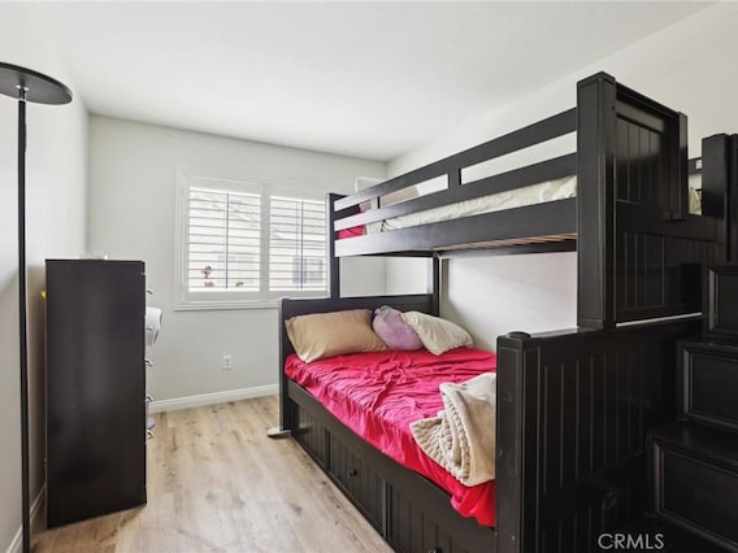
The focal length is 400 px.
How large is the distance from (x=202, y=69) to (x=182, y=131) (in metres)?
1.14

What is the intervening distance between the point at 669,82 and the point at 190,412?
392 centimetres

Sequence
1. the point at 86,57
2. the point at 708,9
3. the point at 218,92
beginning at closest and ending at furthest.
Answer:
1. the point at 708,9
2. the point at 86,57
3. the point at 218,92

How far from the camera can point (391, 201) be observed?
2862mm

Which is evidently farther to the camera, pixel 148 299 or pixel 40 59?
pixel 148 299

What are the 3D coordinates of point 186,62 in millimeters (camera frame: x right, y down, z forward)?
(-1084, -1270, 2398)

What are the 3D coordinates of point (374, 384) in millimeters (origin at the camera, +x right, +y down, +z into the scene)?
(31, 558, 2064)

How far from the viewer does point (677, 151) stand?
1.41m

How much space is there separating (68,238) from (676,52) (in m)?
3.62

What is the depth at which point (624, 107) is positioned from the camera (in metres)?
1.23

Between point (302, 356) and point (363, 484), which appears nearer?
point (363, 484)

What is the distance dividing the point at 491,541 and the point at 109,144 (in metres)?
3.63

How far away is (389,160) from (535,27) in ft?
7.80

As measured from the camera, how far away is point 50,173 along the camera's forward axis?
2.17m

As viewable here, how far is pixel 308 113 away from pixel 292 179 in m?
0.89

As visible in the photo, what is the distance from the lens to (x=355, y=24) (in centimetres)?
204

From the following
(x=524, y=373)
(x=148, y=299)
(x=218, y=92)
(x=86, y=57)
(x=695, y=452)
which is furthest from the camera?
(x=148, y=299)

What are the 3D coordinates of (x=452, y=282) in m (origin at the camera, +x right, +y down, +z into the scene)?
(0.73, 0.05, 3.49)

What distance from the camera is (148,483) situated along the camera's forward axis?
221 cm

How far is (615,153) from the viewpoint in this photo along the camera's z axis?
1.18m

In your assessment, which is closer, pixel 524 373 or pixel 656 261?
pixel 524 373

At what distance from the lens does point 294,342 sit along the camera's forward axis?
2.84m

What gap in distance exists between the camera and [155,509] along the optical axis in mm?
1963
